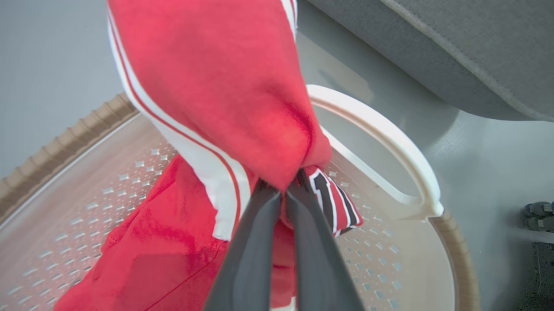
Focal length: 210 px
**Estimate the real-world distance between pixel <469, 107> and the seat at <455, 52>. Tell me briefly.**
I get 0.096m.

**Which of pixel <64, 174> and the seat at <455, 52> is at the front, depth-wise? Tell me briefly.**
The closer one is pixel <64, 174>.

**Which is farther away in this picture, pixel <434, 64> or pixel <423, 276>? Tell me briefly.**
It's pixel <434, 64>.

